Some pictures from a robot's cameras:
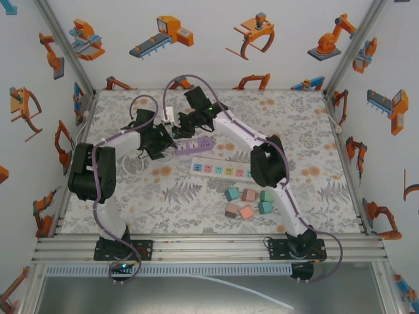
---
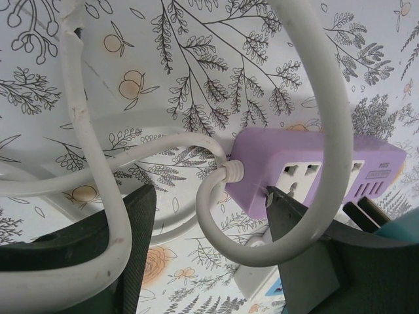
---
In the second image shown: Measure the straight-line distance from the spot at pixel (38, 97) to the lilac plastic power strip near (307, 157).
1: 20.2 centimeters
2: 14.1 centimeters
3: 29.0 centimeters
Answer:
2: 14.1 centimeters
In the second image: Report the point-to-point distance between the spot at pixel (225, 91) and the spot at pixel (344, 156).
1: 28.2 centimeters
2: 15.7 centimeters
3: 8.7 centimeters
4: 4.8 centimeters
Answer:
3: 8.7 centimeters
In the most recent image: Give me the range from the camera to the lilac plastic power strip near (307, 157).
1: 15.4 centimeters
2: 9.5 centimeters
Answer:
1: 15.4 centimeters
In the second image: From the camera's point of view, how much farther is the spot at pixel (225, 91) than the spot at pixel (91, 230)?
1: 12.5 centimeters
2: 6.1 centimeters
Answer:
2: 6.1 centimeters
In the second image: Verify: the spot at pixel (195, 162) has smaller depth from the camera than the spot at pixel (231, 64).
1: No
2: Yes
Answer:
1: No
